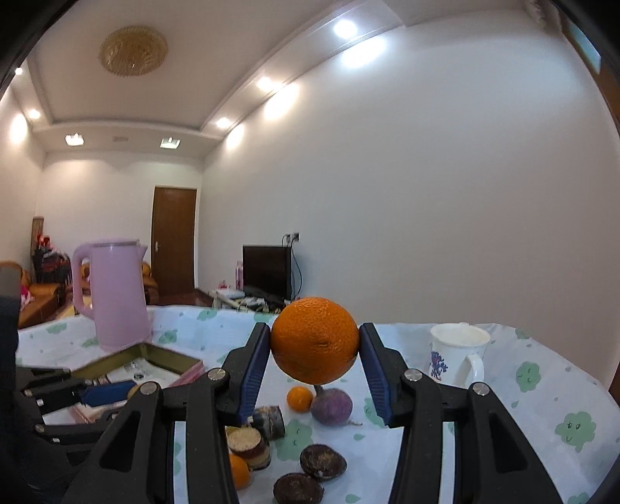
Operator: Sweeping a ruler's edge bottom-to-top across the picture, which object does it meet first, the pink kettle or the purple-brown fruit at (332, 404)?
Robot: the purple-brown fruit
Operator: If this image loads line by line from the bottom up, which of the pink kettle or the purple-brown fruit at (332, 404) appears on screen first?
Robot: the purple-brown fruit
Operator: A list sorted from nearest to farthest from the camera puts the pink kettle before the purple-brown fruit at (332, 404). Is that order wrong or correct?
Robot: wrong
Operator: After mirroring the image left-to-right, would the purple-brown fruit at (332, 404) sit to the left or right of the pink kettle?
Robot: left
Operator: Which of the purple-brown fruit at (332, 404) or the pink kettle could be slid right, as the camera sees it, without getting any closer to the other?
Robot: the purple-brown fruit
